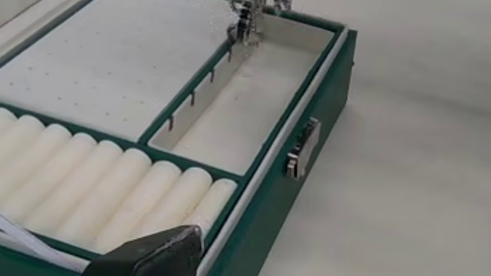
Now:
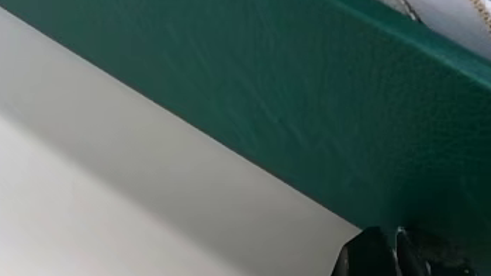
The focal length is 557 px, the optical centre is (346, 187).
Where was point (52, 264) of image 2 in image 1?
out of view
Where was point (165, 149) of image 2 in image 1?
out of view
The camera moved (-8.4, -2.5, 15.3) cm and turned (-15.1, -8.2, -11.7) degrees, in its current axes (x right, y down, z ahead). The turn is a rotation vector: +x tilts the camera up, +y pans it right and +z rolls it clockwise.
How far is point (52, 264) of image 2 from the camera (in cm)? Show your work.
In image 1: out of view, so can't triangulate
Depth ≈ 10.2 cm
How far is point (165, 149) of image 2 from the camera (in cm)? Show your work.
In image 1: out of view, so can't triangulate
Depth ≈ 11.5 cm
